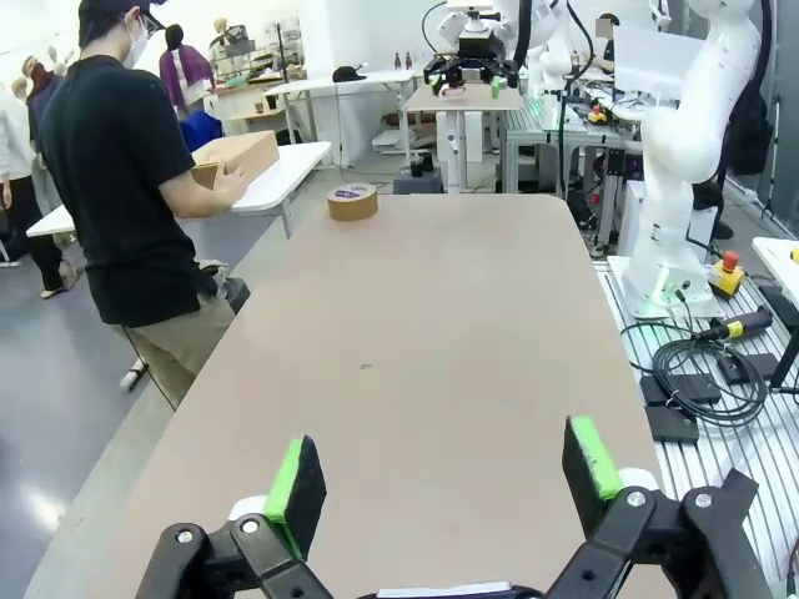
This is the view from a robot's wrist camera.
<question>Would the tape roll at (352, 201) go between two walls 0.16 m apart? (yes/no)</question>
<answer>yes</answer>
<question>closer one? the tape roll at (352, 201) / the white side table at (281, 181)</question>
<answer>the tape roll</answer>
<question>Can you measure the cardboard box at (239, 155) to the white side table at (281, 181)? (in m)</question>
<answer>0.15 m</answer>
